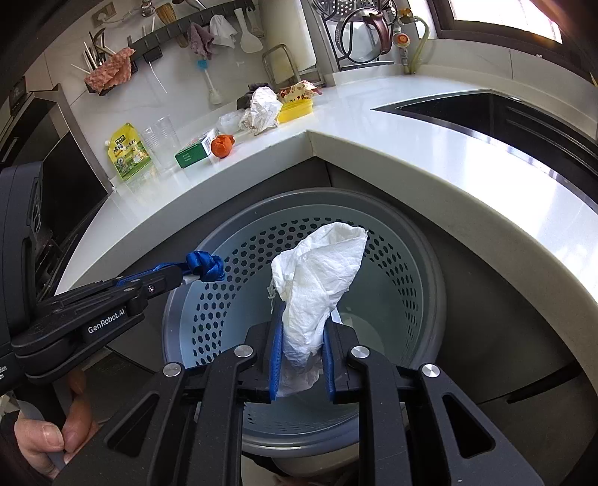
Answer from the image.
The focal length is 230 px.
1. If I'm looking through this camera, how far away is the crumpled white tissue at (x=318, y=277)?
about 109 mm
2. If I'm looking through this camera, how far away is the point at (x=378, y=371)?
about 66 mm
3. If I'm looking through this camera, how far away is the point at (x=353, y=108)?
about 273 mm
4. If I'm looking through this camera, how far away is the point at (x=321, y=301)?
about 102 mm
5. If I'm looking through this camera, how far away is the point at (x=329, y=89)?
about 472 mm
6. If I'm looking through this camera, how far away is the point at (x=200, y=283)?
about 260 mm
